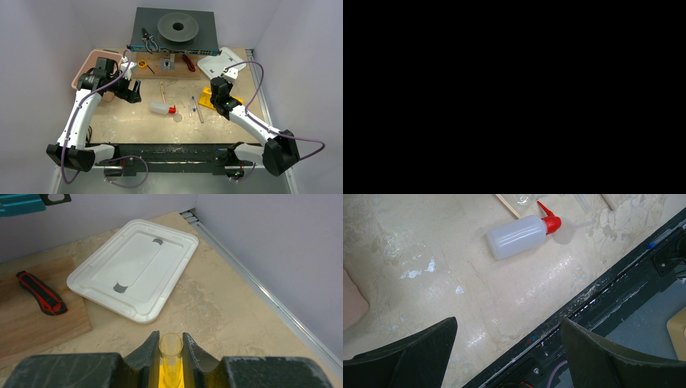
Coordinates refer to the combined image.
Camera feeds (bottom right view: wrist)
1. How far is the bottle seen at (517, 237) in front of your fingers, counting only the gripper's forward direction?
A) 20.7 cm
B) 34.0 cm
A)
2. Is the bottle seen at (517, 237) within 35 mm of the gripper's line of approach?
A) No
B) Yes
A)
